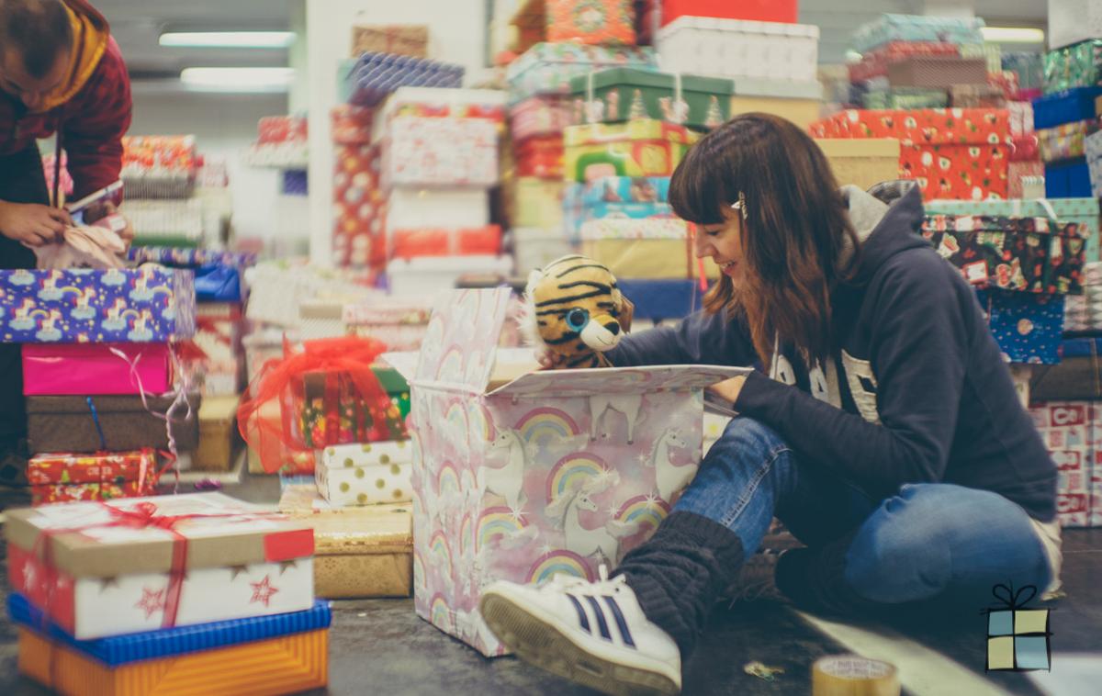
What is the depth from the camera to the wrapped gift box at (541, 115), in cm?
357.0
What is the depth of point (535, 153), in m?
3.641
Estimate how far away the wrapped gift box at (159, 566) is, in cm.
126.6
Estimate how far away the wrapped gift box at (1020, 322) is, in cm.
232.0
